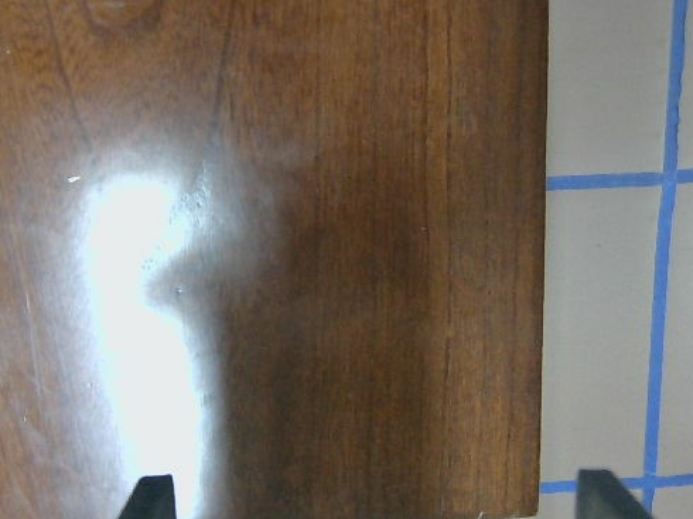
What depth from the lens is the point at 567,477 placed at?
20.59 inches

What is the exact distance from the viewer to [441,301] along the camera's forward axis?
26.2 cm

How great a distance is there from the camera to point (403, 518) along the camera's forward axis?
0.28 m

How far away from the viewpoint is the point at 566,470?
52.2 cm

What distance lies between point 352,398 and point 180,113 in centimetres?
13.1

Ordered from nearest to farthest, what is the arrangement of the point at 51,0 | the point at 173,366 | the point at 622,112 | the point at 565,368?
the point at 51,0, the point at 173,366, the point at 622,112, the point at 565,368

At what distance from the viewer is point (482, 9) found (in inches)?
9.36

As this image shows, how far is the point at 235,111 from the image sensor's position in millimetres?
241

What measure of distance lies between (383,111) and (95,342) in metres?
0.14

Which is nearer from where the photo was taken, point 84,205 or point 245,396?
point 84,205

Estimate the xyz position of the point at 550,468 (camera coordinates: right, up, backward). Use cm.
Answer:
(15.9, -16.3, -52.1)

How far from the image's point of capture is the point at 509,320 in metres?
0.27

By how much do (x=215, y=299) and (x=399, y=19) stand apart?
126 millimetres

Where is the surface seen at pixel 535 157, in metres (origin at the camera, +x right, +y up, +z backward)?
(0.071, 0.039, -0.251)

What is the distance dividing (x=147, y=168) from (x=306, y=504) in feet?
0.50

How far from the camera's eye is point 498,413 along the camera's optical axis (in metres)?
0.27

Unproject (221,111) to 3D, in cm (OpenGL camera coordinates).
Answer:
(-4.6, 5.5, -24.0)

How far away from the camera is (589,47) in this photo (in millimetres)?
451

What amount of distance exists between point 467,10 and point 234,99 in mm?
90

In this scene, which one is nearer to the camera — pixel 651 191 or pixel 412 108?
pixel 412 108

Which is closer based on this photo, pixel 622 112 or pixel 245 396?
pixel 245 396

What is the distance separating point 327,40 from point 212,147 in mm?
58

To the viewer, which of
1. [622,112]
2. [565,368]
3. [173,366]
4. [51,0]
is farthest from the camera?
[565,368]
